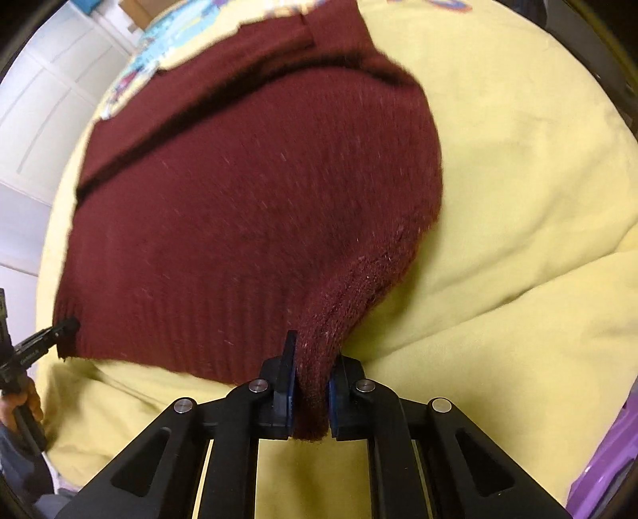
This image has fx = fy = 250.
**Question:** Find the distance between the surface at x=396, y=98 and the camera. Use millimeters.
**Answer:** About 129mm from the camera.

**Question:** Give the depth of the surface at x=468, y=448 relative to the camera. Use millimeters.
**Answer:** 46mm or so.

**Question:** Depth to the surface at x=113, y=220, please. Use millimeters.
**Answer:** That's 202mm.

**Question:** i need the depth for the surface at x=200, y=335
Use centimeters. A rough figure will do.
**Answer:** It's about 15cm away.

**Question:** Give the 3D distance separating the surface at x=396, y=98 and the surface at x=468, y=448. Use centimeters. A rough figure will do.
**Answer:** Estimated: 19cm.

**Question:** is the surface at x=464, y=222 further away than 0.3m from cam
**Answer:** Nope

